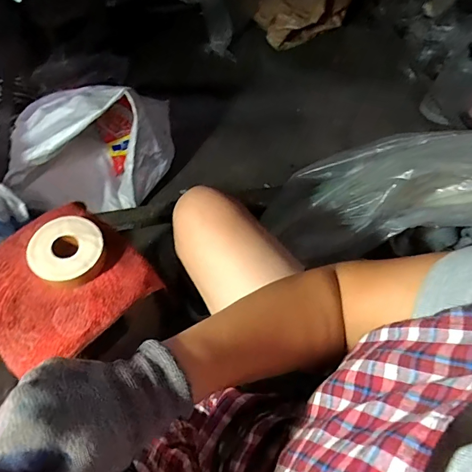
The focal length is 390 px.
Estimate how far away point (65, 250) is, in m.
0.525
